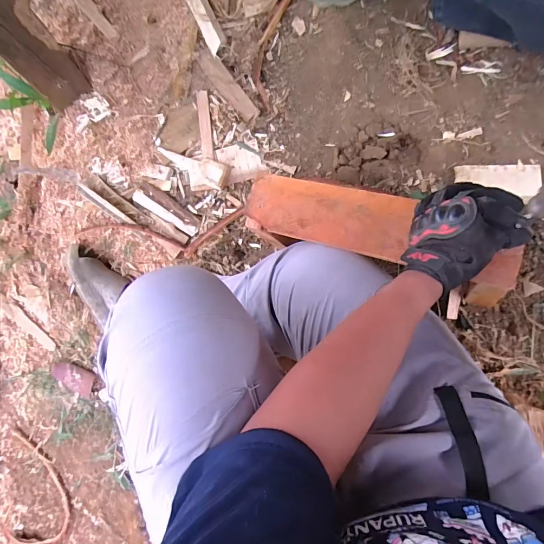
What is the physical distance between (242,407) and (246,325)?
81 mm

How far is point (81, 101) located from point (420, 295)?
74.4 cm

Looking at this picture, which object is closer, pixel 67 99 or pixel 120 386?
pixel 120 386

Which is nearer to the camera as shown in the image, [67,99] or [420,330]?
[420,330]

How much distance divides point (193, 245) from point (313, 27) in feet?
1.66

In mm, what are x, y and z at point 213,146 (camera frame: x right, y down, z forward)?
(-126, -269, 764)

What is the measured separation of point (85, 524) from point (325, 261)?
33.66 inches

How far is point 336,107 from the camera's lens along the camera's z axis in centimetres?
70.4

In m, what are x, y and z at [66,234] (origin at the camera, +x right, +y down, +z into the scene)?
(-0.483, -0.087, 0.844)

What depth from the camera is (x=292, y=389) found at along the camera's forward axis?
0.31 metres

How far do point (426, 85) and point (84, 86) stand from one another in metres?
0.67

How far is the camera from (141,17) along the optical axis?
0.73m

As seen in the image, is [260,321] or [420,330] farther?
[260,321]

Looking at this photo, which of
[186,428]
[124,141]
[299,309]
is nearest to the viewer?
[186,428]

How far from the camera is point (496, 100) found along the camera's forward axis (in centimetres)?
63.3

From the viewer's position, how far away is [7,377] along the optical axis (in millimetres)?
906

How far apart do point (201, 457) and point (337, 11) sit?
2.562 feet

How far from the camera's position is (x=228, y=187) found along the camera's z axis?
765 mm

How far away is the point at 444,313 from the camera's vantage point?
0.60m

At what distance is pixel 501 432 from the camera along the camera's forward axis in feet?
1.27

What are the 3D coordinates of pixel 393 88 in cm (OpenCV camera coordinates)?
(22.8, -34.5, 67.0)

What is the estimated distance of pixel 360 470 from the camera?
1.191 feet

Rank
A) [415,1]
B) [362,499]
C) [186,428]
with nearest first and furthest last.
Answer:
[186,428]
[362,499]
[415,1]
